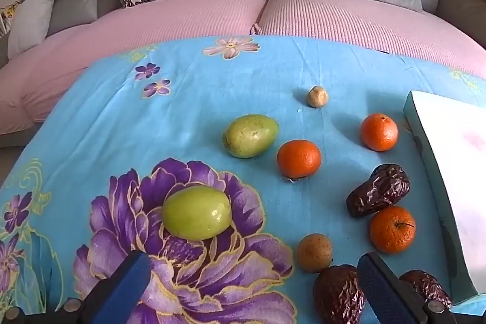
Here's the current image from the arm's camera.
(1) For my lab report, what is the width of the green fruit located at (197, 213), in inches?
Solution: 2.0 in
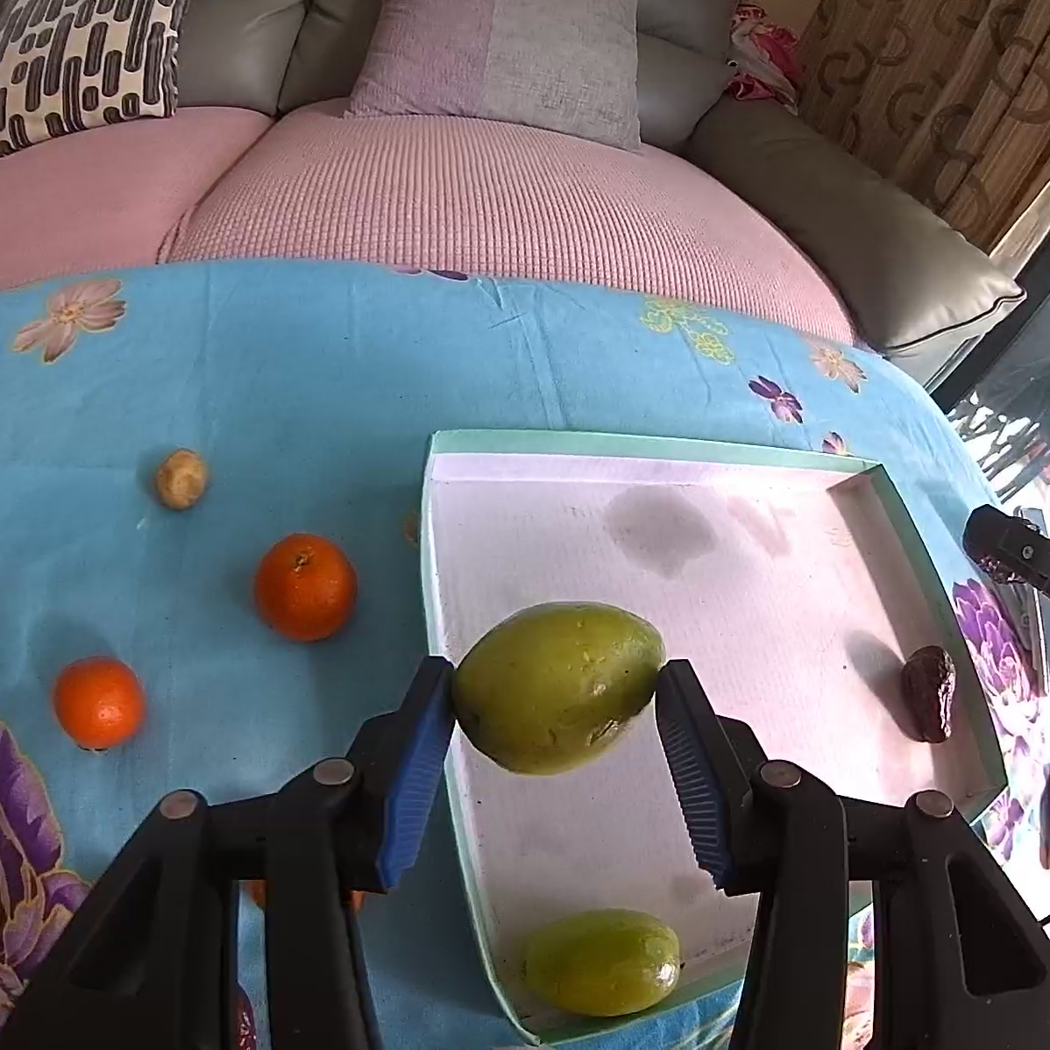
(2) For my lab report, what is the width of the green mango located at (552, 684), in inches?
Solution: 1.7 in
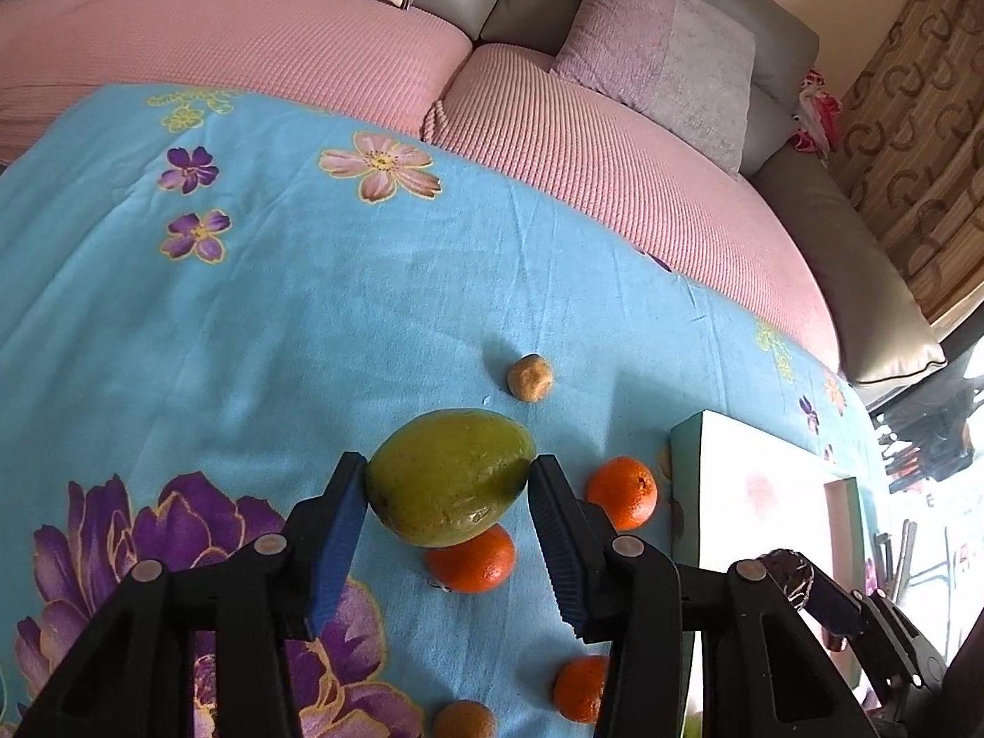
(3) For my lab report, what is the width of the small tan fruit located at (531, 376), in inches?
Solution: 1.0 in
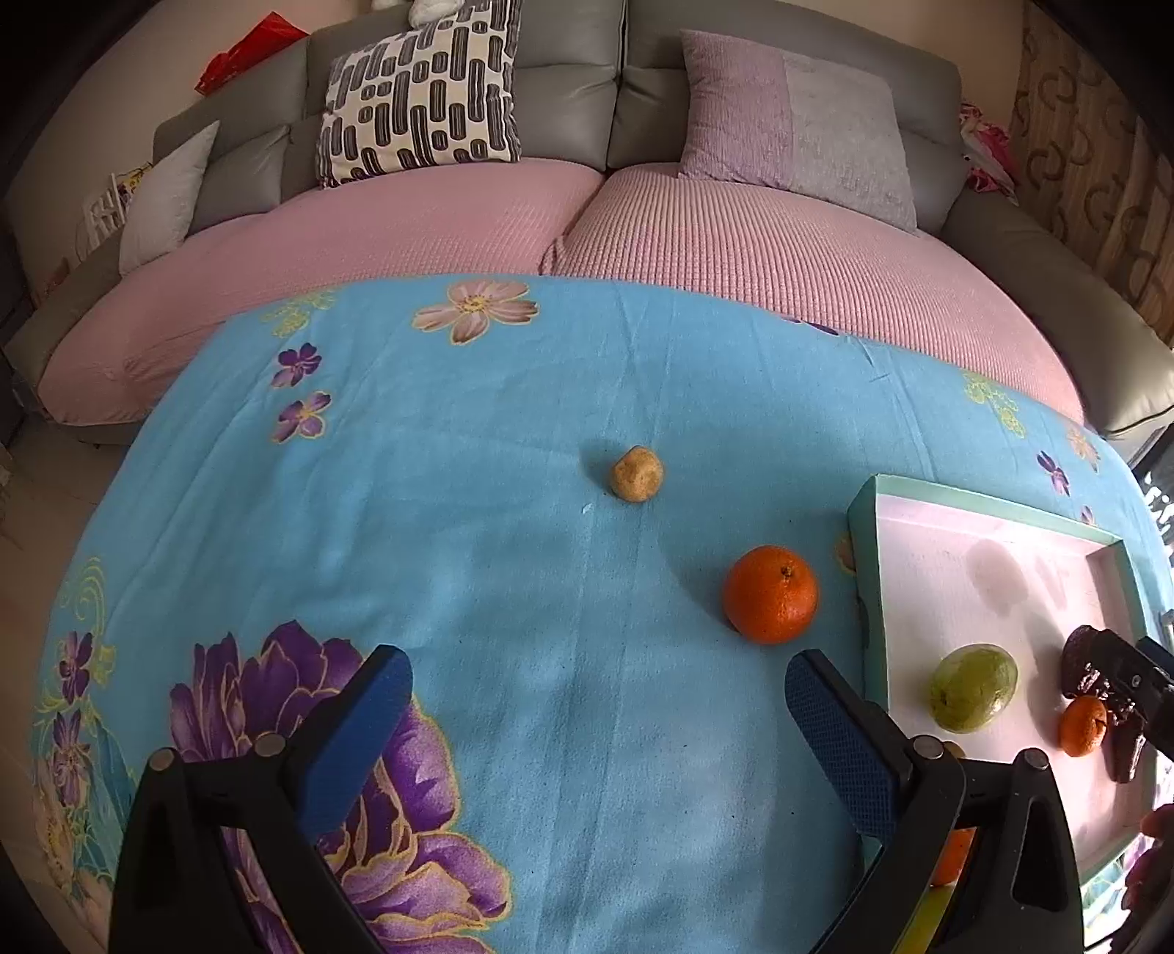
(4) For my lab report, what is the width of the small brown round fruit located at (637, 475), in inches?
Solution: 1.0 in
